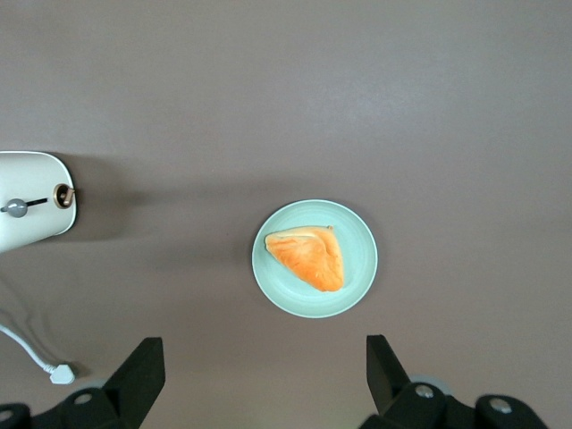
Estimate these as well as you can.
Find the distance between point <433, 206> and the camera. 54.7 centimeters
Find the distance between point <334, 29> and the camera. 49.8 centimeters
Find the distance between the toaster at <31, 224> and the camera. 46.7 centimeters
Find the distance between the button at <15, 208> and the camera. 43.1 centimeters
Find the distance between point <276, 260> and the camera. 56.8 centimeters
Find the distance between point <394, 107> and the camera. 51.7 centimeters
